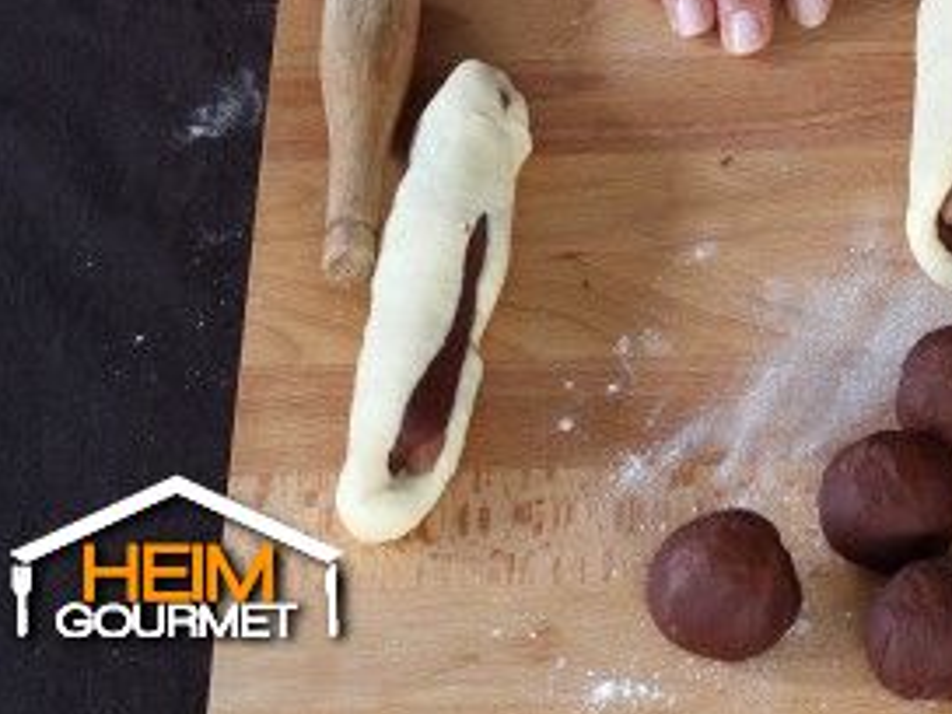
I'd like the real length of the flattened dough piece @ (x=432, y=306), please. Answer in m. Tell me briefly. I'd say 0.2 m.
